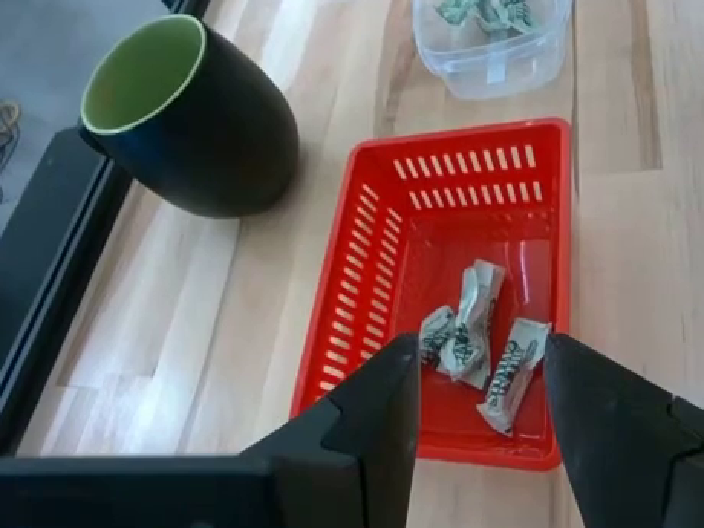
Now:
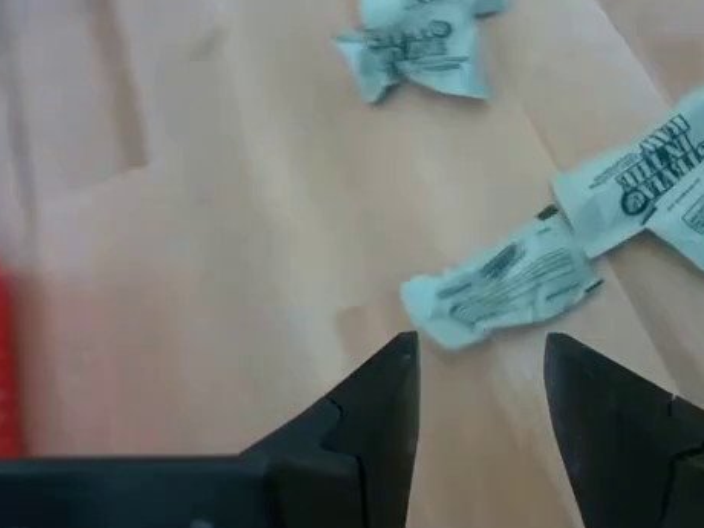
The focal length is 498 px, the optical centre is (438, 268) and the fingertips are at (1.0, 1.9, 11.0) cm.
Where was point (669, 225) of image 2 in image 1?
out of view
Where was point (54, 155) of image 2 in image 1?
[595, 147]
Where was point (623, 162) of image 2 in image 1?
out of view
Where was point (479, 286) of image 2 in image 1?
out of view
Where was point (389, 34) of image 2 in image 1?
out of view
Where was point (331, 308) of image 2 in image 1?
out of view
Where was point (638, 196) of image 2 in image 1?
out of view
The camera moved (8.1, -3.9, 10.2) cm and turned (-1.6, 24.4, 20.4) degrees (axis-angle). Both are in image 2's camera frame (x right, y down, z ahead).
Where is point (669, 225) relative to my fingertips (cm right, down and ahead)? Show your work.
Same point in image 1: out of view, so can't triangulate
Estimated depth ≈ 14.6 cm
Right of the camera = (x - centre x) × depth / focal length = (669 - 438) × 14.6 / 498 = 6.8 cm
Down from the camera = (y - centre y) × depth / focal length = (225 - 268) × 14.6 / 498 = -1.3 cm
Offset = (right, down, depth) - fingertips = (6.8, -1.3, 14.6) - (1.0, 1.9, 11.0) = (5.8, -3.2, 3.6) cm
Would the fingertips close on that exact spot? no
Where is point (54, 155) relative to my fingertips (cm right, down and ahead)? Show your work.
Same point in image 1: (595, 147)
Lens distortion: small
Without the rotation = (595, 147) rotated by (1.6, -24.4, -20.4) degrees = (329, 126)
Shift in x = 329 - 54 = 275 px
Pixels from centre = 329 - 438 = -109 px
Depth = (focal length × move right - pixels from centre × move ahead) / shift = (498 × 8.1 - (-109) × 10.2) / 275 = (4033.8 - (-1111.8)) / 275 = 5145.6 / 275 = 18.7 cm
Right of the camera ≈ -14.7 cm
Down from the camera ≈ -4.3 cm
Offset = (right, down, depth) - fingertips = (-14.7, -4.3, 18.7) - (1.0, 1.9, 11.0) = (-15.7, -6.2, 7.7) cm
Would the fingertips close on that exact spot? no
